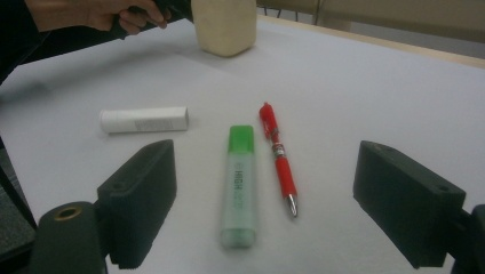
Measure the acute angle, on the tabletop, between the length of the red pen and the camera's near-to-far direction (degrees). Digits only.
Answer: 3
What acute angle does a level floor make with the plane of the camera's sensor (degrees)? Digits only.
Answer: 49
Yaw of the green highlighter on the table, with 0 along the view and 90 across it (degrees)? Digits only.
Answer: 3
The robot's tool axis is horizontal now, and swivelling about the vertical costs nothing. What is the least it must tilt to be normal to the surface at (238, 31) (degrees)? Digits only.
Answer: 1
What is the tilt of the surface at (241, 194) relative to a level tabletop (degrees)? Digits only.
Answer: 2
